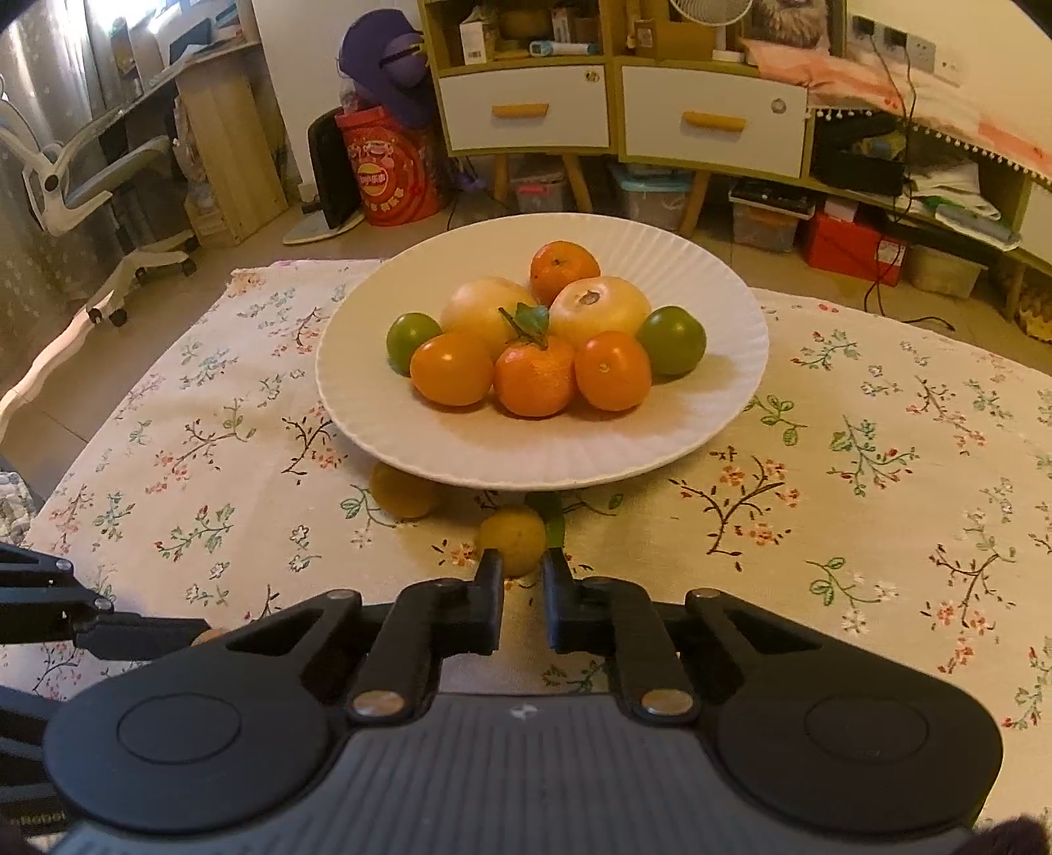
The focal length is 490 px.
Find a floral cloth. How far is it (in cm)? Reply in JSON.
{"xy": [874, 500], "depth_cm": 16.9}
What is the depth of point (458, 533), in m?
0.194
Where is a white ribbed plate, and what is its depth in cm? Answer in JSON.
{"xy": [484, 446], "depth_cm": 18.6}
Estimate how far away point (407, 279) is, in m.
0.264
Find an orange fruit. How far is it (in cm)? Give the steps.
Pixel: (611, 366)
Endpoints: (607, 331), (618, 411)
Size in the image = sqrt((618 - 607)^2 + (411 - 331)^2) = 81 px
Actual size: about 3.2 cm
Distance = focal length * actual size / size in the image = 490 * 3.2 / 81 = 19.4 cm
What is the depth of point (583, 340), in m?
0.209
